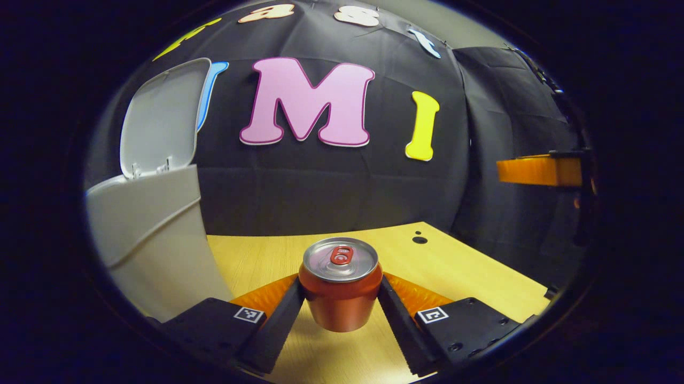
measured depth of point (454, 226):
78.4 centimetres
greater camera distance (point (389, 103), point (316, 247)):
point (389, 103)
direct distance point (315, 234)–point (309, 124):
39.8 centimetres
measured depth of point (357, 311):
10.3 centimetres
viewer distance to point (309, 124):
40.9 centimetres
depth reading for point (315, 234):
56.7 centimetres
